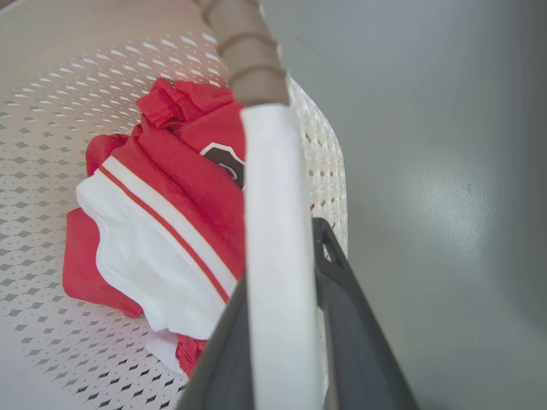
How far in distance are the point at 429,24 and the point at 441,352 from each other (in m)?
0.225

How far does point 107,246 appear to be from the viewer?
0.181 meters

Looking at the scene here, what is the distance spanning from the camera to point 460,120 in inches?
6.72

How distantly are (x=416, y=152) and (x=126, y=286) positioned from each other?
207 mm

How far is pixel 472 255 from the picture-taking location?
17.6cm

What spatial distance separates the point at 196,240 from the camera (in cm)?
14.9

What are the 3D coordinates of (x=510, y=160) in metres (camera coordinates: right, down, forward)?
(0.146, -0.027, 0.162)

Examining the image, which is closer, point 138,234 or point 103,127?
point 138,234

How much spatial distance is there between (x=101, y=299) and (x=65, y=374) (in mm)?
54

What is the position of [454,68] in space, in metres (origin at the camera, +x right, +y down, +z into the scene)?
(0.115, -0.087, 0.169)

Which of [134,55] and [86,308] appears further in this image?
[86,308]

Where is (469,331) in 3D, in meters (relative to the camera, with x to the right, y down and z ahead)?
(0.134, 0.087, 0.183)

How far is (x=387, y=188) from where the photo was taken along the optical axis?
19.4 centimetres

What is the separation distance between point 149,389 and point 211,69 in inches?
8.15

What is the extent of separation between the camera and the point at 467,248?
0.177m

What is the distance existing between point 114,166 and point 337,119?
14.9 cm

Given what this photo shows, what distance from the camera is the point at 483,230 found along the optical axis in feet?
0.563

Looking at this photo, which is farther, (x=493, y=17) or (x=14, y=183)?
(x=14, y=183)

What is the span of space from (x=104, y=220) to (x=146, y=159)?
0.052 metres

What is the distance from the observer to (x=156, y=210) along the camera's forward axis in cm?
15.4

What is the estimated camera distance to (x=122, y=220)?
16.8 cm
